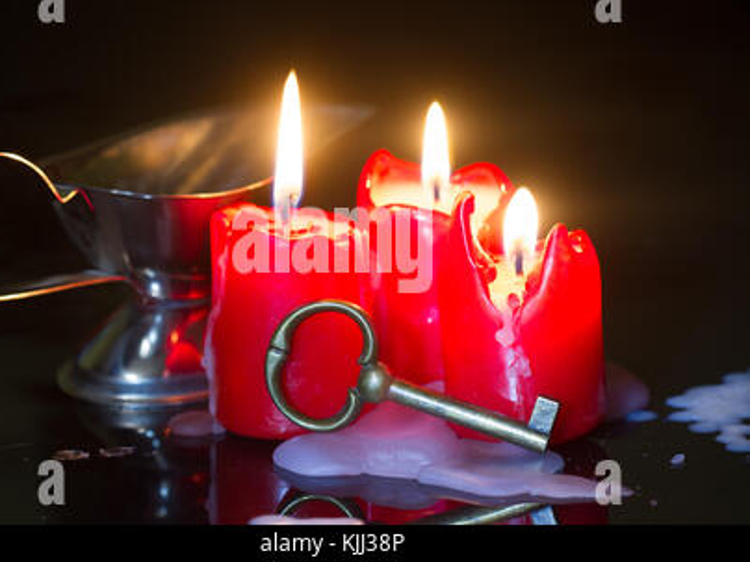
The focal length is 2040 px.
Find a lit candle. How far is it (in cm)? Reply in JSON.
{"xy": [275, 290], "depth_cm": 55.6}
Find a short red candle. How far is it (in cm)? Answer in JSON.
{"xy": [524, 329], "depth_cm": 54.4}
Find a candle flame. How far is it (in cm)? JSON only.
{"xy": [288, 153], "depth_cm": 57.8}
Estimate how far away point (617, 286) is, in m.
0.694
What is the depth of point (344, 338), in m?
0.556
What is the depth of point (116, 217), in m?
0.592
